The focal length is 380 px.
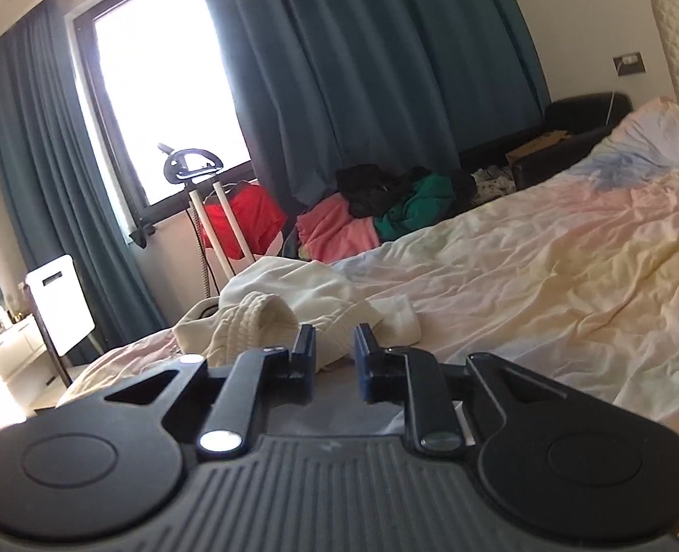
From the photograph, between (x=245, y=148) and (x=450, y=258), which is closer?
(x=450, y=258)

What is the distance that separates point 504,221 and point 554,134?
946mm

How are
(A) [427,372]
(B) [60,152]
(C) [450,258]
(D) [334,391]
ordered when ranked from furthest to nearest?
(B) [60,152]
(C) [450,258]
(D) [334,391]
(A) [427,372]

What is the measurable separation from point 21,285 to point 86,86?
45.22 inches

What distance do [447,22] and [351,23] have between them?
1.598ft

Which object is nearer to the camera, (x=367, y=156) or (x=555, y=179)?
(x=555, y=179)

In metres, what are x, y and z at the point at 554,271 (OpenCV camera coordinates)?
(0.310, -0.001, 0.482)

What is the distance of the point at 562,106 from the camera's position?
1.492 metres

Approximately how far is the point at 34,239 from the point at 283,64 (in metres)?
1.683

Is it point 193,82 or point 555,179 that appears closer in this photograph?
point 555,179

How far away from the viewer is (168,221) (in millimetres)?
1767

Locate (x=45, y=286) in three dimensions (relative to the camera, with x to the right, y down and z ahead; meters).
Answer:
(-1.142, 0.068, 1.145)

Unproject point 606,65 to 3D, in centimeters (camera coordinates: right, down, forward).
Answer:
(115.9, -87.0, 111.9)

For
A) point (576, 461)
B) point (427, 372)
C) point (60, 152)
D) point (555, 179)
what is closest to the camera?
point (576, 461)

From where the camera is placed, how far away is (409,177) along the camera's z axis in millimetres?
1430

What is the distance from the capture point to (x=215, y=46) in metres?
1.494

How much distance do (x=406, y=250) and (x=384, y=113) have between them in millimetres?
1142

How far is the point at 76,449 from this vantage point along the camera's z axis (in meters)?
0.047

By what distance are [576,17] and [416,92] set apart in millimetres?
881

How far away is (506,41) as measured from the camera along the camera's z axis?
5.094 ft

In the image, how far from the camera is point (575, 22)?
3.754 ft

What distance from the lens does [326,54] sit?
5.012ft

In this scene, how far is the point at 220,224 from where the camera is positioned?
56.66 inches
